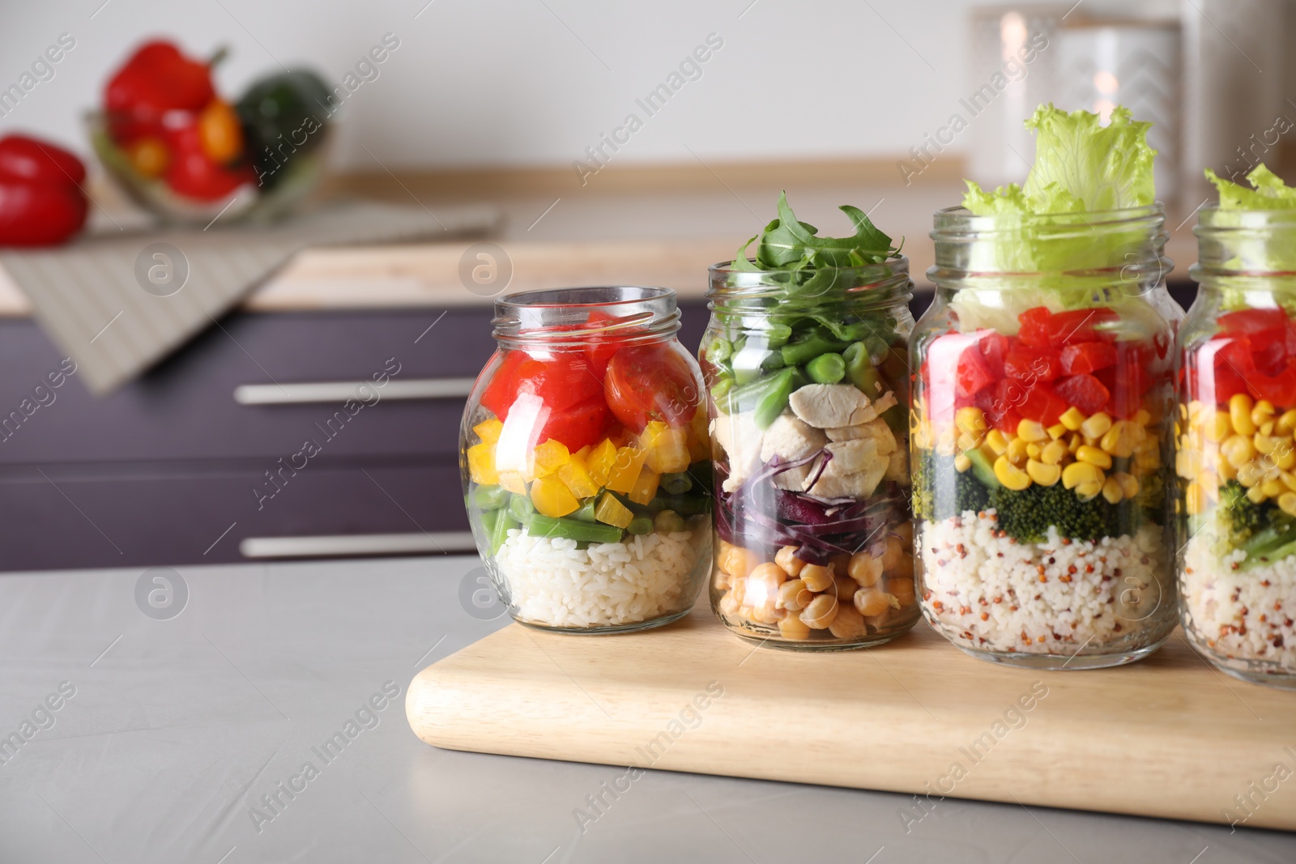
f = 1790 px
is the jar with quinoa at pixel (1047, 410) thinner than 0.17 m across

yep

Does the glass bowl of peppers have a width larger than 0.4 m?

nope

What size is the jar with quinoa at pixel (1047, 410) along its longest edge?

It measures roughly 0.187 m.

Compare the depth of the jar with quinoa at pixel (1047, 410) and the glass bowl of peppers. Which is farther?

The farther one is the glass bowl of peppers.

